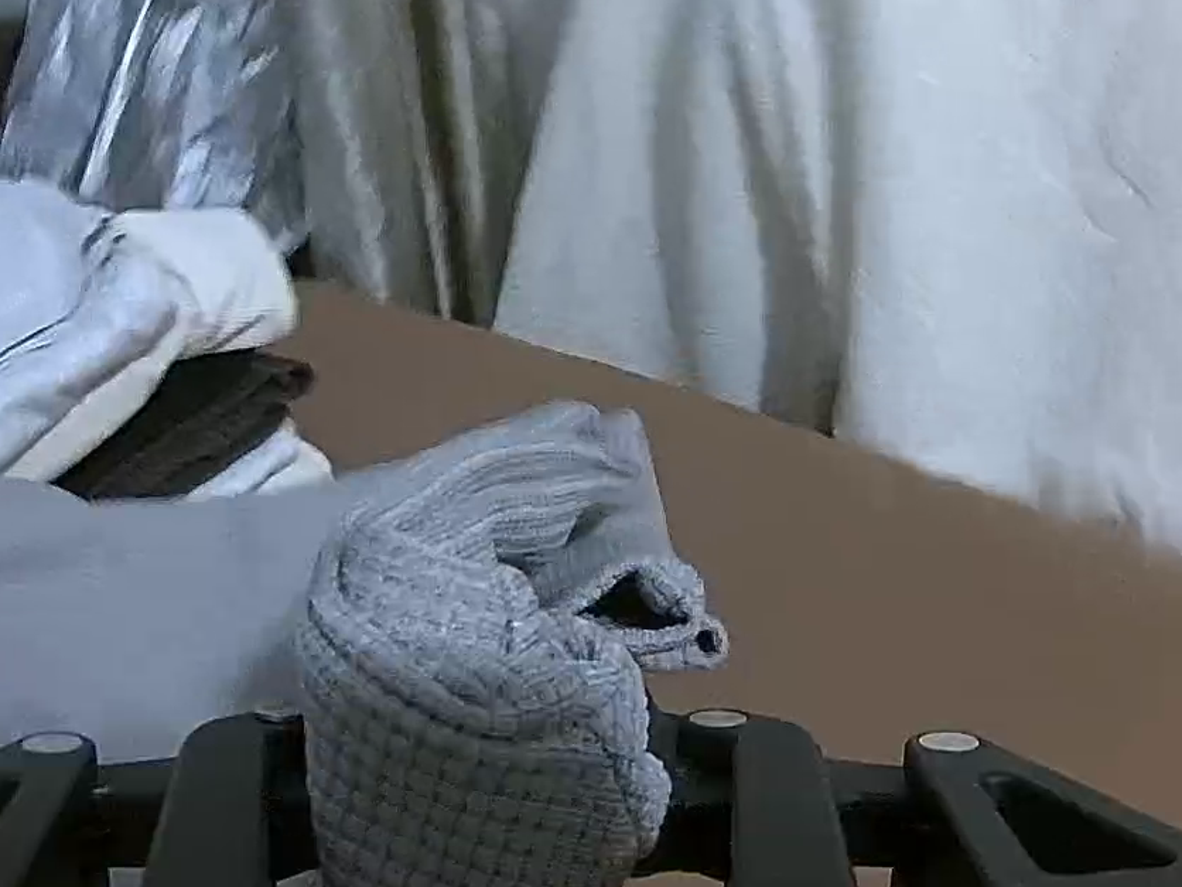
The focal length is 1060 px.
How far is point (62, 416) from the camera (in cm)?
48.6
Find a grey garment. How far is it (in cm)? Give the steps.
Pixel: (489, 785)
Endpoints: (304, 685), (646, 704)
Apparent span = √((646 - 304)² + (704 - 685)²) = 343 px
Real span ≈ 3.0 cm
Distance = focal length × real span / apparent span = 1060 × 3.0 / 343 = 9.3 cm
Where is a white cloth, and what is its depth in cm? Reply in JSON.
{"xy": [984, 120], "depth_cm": 69.9}
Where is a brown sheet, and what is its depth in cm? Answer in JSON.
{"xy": [890, 606], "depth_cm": 53.2}
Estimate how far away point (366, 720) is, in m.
0.089
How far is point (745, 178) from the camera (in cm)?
89.0
